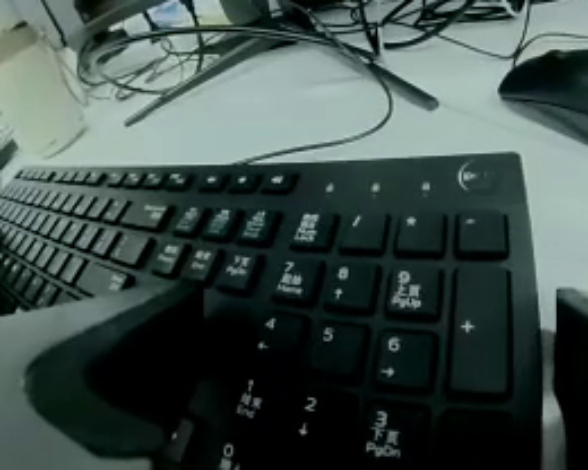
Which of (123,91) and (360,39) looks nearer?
(360,39)

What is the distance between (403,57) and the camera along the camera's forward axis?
23.3 cm

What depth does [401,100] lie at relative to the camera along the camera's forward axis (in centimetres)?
20.1

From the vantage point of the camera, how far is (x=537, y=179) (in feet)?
0.416

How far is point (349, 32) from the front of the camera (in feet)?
0.983

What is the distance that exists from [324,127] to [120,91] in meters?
0.420

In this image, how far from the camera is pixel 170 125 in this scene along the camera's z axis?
0.319m

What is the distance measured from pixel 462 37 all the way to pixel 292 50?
0.178m

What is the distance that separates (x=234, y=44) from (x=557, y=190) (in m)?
0.394

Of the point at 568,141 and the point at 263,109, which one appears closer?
the point at 568,141

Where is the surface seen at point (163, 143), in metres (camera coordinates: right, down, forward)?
(-0.119, -0.076, 0.300)

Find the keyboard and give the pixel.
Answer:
[320,274]

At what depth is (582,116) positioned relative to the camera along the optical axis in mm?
116

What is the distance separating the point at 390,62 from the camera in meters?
0.234

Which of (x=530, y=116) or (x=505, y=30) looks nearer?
(x=530, y=116)

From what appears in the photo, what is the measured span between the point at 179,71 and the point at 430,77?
0.373 metres

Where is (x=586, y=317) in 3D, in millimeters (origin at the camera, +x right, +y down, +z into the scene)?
(89, 33, 87)

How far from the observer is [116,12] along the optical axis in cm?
31.8
